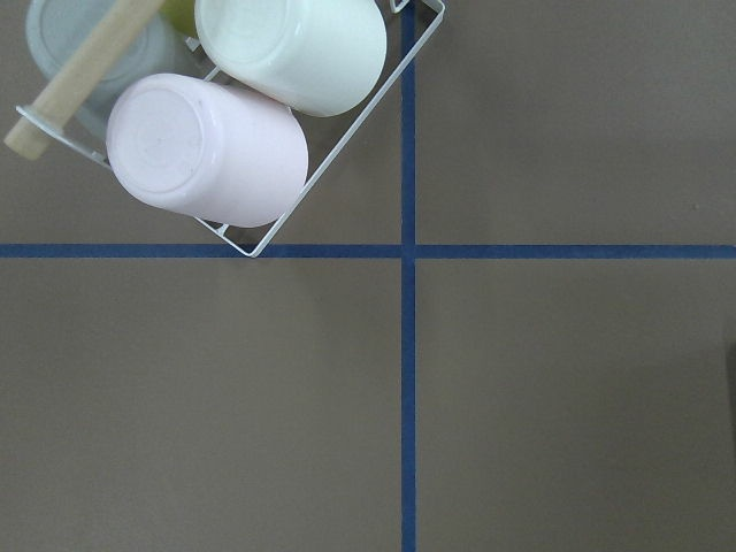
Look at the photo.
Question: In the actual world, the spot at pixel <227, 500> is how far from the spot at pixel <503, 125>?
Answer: Approx. 33.4 centimeters.

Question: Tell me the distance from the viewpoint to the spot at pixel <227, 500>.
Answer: Approx. 37.9 centimeters.

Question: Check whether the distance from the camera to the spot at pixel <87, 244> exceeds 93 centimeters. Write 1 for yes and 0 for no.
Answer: 0

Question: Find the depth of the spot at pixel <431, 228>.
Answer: Approx. 38.6 centimeters.

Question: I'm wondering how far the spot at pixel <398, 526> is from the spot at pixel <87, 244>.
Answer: Approx. 30.1 centimeters.

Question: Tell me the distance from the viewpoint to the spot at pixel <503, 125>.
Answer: Approx. 38.8 centimeters.

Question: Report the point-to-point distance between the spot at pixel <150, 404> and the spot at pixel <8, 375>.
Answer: Approx. 10.6 centimeters.

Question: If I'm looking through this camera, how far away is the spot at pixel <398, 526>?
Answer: Approx. 37.7 centimeters.

